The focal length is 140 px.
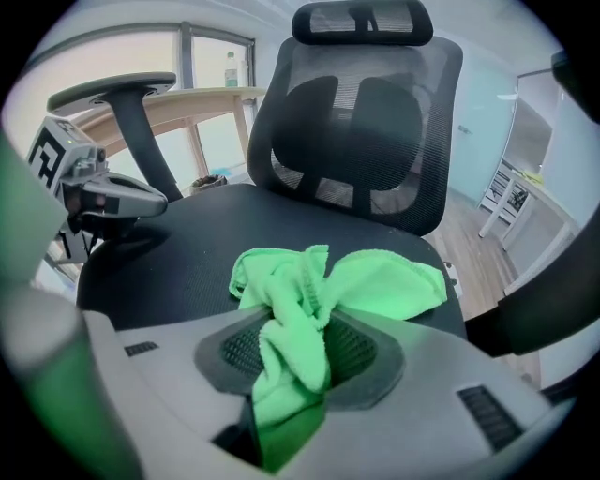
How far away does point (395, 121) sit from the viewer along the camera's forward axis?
0.632 feet

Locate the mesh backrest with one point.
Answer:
(361, 123)

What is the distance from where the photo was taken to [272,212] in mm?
252

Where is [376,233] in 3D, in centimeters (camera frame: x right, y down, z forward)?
(12.1, -0.3, 20.8)

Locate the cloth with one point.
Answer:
(323, 286)

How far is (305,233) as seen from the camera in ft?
0.665

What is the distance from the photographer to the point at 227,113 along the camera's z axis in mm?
541

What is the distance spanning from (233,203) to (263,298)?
232 millimetres

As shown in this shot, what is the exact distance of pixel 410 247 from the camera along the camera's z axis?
0.177m

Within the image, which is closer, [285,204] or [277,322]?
[277,322]

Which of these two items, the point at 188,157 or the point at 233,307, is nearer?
the point at 233,307

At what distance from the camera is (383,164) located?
9.22 inches

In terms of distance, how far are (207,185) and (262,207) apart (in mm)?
874

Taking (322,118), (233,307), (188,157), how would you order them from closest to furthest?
1. (233,307)
2. (322,118)
3. (188,157)

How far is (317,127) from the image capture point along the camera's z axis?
26.6cm

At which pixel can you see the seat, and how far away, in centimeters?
(179, 248), 16.3 centimeters

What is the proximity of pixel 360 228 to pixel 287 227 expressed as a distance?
119 millimetres

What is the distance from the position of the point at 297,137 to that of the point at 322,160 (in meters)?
0.085

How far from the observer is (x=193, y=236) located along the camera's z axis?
7.22 inches

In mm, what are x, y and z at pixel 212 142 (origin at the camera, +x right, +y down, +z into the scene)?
(-1022, -1077, 1296)
